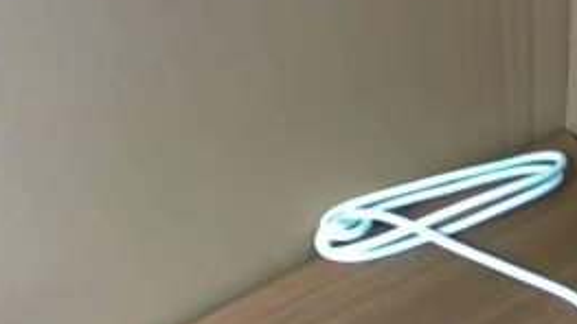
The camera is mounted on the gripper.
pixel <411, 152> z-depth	55.0 centimetres
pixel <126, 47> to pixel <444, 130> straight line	24.7 centimetres
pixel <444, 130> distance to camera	54.9 centimetres
